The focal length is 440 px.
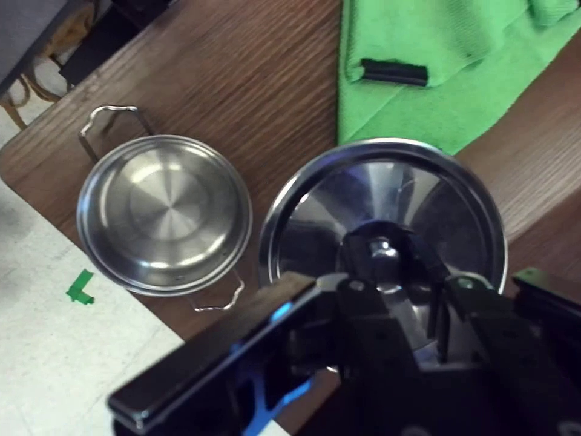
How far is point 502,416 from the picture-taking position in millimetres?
80

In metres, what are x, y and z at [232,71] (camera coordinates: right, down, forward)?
(-0.036, -0.091, 0.278)

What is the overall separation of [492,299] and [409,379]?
46 millimetres

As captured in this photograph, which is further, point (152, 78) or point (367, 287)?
point (152, 78)

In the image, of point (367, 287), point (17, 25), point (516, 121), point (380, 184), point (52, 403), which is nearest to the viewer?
point (367, 287)

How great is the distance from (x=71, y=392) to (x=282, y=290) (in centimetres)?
116.5

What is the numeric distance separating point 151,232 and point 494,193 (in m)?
0.255

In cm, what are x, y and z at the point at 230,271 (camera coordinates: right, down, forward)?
(-4.2, 3.8, 31.8)

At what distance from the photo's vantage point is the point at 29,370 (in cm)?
104.9

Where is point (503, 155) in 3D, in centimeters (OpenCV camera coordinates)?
(16.4, -4.8, 33.4)

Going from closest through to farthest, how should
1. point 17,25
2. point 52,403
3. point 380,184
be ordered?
point 380,184
point 17,25
point 52,403

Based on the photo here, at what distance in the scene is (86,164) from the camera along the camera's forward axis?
0.918ft

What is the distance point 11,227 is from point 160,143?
2.794ft

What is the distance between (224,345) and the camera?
10.0 cm

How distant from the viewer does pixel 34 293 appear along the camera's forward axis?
3.263 ft

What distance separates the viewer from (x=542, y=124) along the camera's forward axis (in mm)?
331

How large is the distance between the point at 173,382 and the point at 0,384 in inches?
47.02

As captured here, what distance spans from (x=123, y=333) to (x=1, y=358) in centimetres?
25.5

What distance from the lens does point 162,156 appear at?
0.259 meters

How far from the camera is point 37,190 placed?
10.98 inches

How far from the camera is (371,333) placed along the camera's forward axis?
0.098 m
